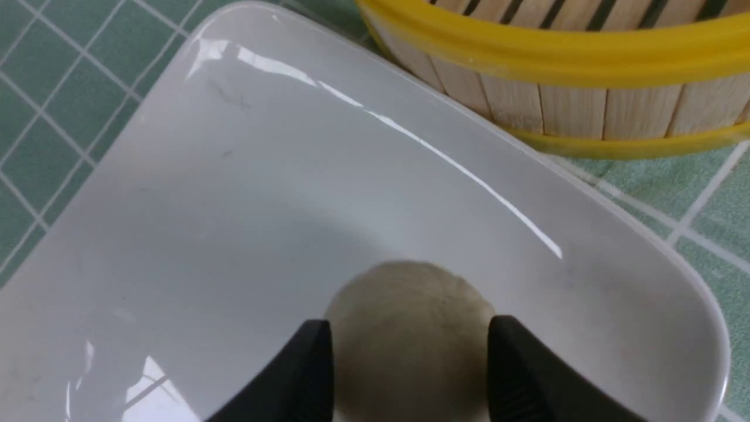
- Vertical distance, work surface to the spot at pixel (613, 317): 1.6 cm.
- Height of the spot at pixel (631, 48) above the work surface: 6.9 cm.
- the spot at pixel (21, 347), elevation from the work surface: 1.8 cm.
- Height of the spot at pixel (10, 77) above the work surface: 0.0 cm.
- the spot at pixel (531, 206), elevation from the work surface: 1.8 cm.
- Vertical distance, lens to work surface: 19.3 cm.
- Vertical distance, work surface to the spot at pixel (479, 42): 6.6 cm.
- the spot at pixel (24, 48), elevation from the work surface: 0.0 cm.
